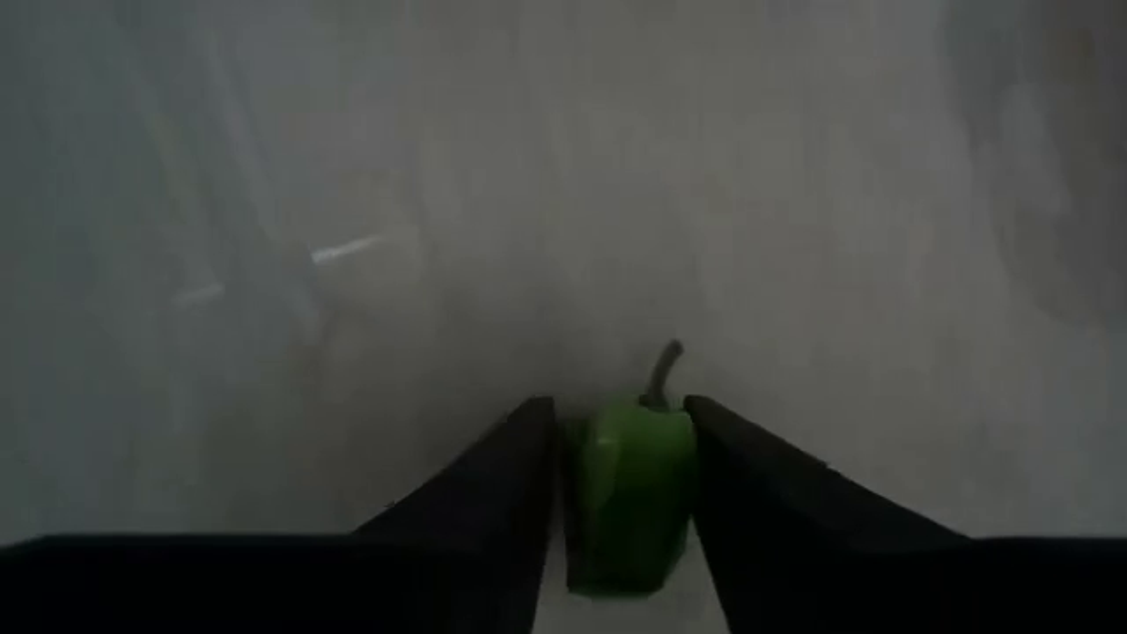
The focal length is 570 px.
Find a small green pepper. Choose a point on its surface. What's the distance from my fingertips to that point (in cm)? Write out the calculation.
Where the fingertips would meet: pixel (623, 418), depth: about 10.9 cm
Small green pepper: pixel (627, 485), depth: about 9.1 cm
Forward = object depth - fingertip depth = 9.1 - 10.9 = -1.8 cm
Right of the fingertips: about -0.1 cm
Down from the fingertips: about 0.8 cm
Distance = sqrt(forward^2 + right^2 + down^2) = sqrt((-1.8)^2 + (-0.1)^2 + 0.8^2) = 2.0 cm
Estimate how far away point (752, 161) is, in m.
0.104
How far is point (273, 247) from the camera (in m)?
0.092
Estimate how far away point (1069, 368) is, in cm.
11.3
